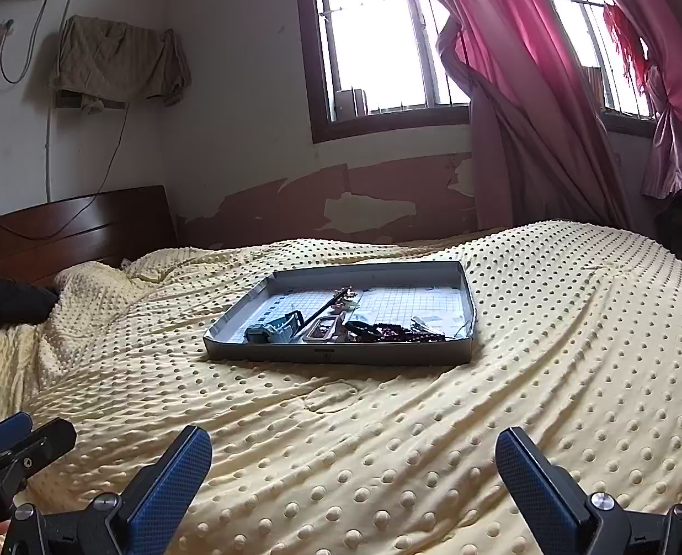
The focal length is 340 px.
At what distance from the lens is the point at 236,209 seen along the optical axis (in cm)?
155.5

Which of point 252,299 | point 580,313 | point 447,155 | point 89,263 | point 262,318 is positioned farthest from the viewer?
point 447,155

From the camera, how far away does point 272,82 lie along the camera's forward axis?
1.346 m

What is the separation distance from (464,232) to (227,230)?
109.0cm

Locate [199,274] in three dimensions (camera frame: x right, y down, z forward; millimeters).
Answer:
(-351, -17, 796)

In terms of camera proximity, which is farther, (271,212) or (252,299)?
(271,212)

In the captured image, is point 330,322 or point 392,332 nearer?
point 392,332

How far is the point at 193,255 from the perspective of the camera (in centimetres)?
105.4

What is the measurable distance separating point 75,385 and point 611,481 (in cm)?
60.3

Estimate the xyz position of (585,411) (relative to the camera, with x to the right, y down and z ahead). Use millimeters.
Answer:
(197, 99, 205)

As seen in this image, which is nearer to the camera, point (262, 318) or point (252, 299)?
point (262, 318)

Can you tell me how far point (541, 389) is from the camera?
0.803 feet

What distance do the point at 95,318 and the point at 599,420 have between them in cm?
91.4

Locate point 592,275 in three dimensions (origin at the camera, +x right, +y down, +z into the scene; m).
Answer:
(0.376, -0.019, 0.411)

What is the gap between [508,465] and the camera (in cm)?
8.7

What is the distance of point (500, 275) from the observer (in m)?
0.507

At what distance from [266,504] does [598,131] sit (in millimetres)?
1290

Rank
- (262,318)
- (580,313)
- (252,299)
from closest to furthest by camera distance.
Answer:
(580,313) → (262,318) → (252,299)

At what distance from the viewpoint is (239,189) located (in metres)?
1.527

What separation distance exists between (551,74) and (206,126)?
152.0 cm

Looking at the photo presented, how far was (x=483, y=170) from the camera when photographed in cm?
112.2

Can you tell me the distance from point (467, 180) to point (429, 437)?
3.811ft

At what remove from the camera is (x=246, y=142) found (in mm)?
1458
